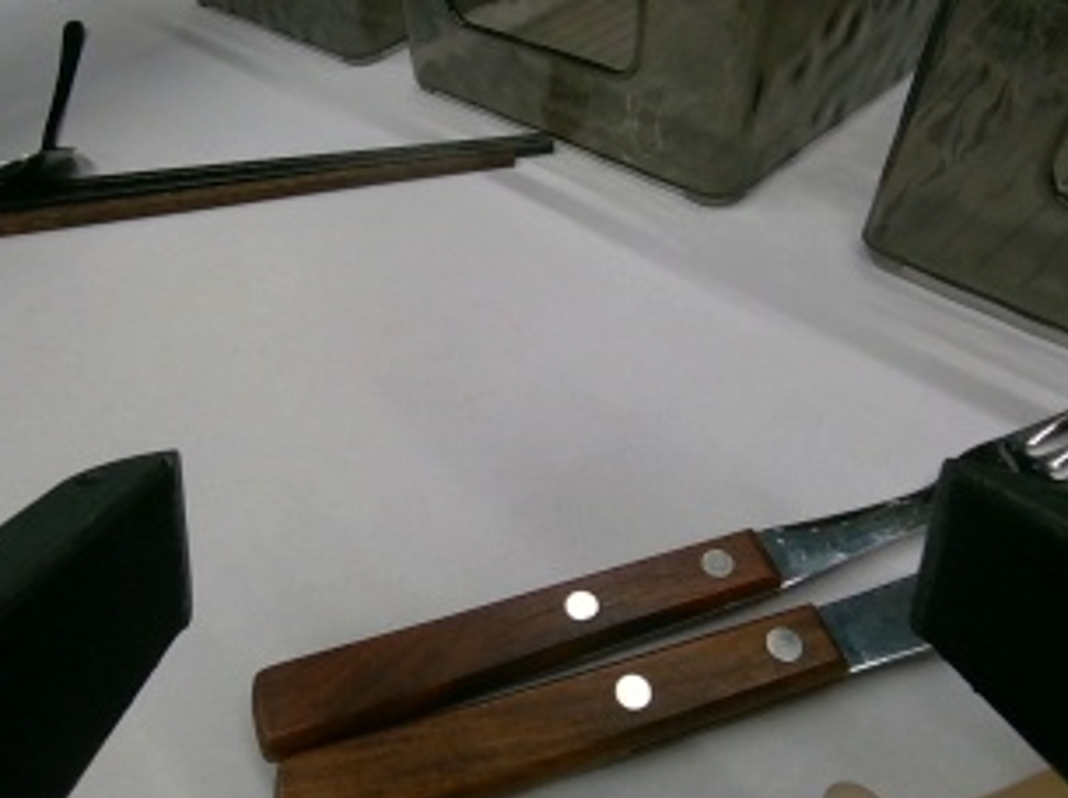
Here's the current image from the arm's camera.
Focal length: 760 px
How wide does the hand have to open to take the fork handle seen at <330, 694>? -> 13mm
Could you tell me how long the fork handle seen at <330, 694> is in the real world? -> 94mm
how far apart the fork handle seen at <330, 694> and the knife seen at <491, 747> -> 29mm
